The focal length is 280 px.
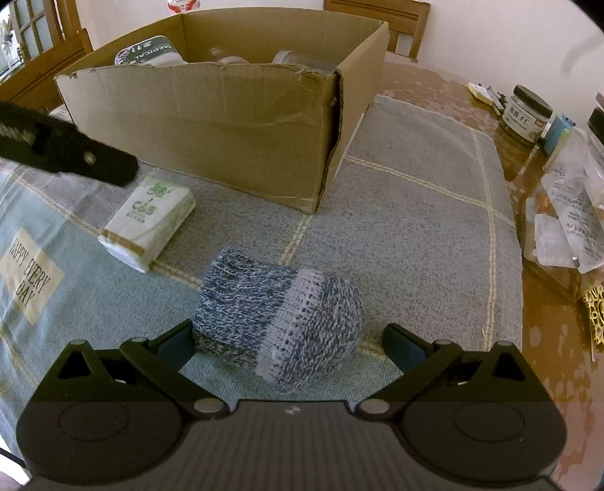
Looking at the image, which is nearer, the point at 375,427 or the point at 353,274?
the point at 375,427

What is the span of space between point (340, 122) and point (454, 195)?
0.466 feet

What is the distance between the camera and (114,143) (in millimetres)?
212

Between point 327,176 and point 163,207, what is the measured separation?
4.24 inches

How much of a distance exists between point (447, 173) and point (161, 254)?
0.249 m

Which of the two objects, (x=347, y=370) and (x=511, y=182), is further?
(x=511, y=182)

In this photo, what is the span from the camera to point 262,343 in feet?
0.347

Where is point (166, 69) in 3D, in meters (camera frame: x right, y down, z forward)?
(-0.072, -0.109, 0.123)

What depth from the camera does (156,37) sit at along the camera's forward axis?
0.191 m

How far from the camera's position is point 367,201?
0.202m

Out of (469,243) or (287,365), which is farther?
(469,243)

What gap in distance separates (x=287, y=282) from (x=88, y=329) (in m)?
0.139

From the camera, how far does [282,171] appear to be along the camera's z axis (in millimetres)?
167

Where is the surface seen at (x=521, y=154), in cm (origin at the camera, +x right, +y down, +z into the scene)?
(31.7, -14.6, 27.3)

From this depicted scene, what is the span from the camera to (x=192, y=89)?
131 millimetres

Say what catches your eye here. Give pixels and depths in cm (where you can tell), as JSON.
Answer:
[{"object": "tissue pack", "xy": [149, 223], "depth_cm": 16.3}, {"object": "bare wooden table", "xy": [547, 332]}, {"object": "dark-lidded jar", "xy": [526, 115]}]

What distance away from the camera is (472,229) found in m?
0.191

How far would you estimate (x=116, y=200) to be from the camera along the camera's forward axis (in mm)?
202
